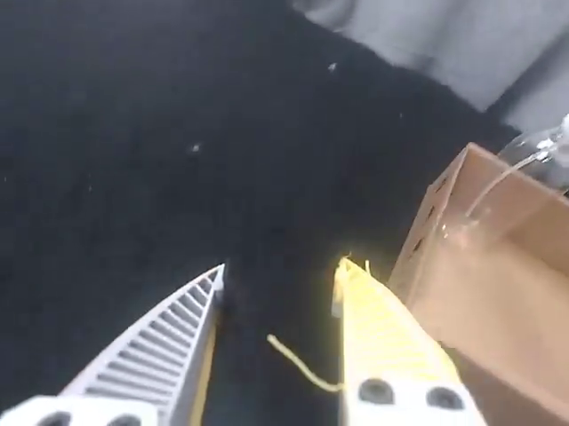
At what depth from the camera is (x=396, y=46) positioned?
497mm

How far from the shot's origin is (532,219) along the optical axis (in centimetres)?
27.3

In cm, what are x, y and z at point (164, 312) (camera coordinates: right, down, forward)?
(-2.7, 2.6, 10.1)

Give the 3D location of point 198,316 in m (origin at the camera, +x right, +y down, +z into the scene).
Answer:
(-0.019, 0.027, 0.102)

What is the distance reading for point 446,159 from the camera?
352 millimetres

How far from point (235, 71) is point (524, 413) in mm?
311

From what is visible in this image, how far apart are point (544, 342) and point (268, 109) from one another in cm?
25.6

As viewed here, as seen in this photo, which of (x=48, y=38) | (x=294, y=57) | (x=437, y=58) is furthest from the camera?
(x=437, y=58)

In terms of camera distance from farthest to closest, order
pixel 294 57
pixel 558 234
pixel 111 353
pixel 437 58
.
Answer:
pixel 437 58 → pixel 294 57 → pixel 558 234 → pixel 111 353

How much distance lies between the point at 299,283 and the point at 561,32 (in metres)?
0.41

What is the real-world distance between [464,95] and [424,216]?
1.011 ft

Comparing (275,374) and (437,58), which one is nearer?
(275,374)

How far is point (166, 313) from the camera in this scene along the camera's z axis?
0.10m

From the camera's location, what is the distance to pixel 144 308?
216 mm

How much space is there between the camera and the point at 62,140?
26.8cm

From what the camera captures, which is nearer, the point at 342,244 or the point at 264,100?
the point at 342,244

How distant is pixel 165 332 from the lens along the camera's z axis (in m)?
0.10

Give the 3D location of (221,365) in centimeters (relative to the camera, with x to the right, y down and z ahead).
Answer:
(-2.7, 8.1, 20.9)

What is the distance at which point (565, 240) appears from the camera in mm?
273

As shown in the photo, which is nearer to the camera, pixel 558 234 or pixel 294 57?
pixel 558 234

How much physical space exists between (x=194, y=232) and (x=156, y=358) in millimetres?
166

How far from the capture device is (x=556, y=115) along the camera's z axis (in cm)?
49.2

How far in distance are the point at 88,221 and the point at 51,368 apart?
0.08m
